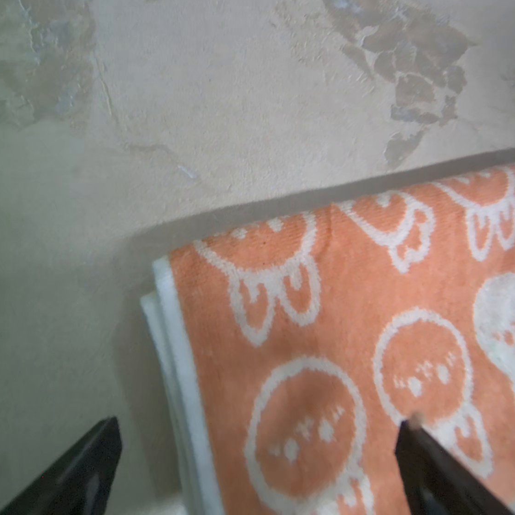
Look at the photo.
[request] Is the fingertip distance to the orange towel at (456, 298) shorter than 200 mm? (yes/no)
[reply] yes
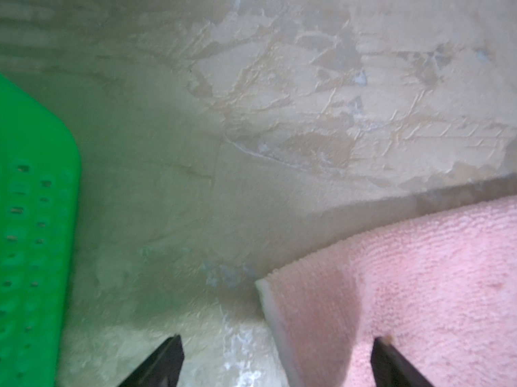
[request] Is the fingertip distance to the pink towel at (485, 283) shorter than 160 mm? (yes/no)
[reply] yes
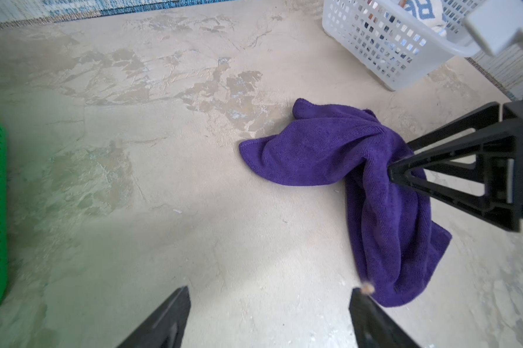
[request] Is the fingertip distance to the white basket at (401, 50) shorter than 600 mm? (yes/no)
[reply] yes
